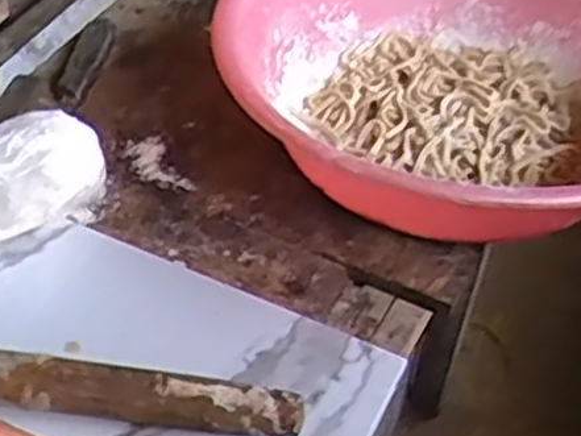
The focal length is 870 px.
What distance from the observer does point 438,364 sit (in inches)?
58.55

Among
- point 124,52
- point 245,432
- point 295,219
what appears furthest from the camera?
point 124,52

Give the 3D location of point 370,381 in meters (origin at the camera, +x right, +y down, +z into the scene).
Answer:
(0.056, 0.115, 0.613)

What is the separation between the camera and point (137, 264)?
689 millimetres

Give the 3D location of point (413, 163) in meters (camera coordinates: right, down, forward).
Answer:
(0.105, -0.046, 0.762)

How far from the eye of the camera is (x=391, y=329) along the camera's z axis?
42.62 inches

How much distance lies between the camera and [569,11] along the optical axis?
88.0 cm

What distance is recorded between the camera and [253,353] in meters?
0.619

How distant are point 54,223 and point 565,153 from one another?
0.442 metres

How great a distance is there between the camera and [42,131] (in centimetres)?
67.6

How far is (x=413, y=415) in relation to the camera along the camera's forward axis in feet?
5.162

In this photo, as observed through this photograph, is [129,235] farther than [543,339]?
No

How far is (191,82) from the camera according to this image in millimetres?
891

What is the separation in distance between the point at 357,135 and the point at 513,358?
1.194 metres

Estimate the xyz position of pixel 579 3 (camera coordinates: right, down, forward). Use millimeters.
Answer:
(278, -206, 870)

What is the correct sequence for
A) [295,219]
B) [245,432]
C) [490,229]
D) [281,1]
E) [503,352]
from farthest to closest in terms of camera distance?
1. [503,352]
2. [281,1]
3. [295,219]
4. [490,229]
5. [245,432]

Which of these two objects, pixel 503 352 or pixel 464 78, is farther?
pixel 503 352

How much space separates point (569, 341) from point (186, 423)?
4.727 feet

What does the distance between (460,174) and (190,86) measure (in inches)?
11.39

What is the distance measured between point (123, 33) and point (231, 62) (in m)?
0.273

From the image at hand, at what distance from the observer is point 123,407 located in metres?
0.566

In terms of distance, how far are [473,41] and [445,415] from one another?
0.856 meters

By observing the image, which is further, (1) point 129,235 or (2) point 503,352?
(2) point 503,352
